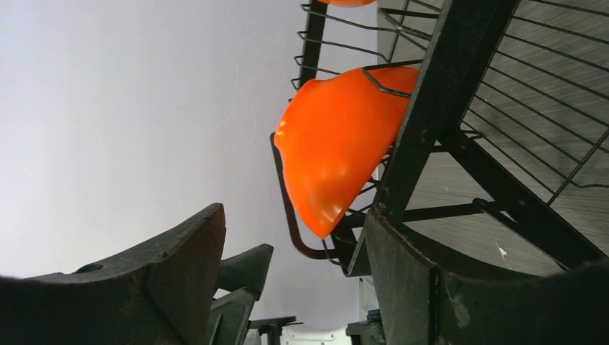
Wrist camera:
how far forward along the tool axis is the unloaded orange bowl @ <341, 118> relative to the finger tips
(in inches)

1.2

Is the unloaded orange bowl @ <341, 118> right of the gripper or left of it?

right

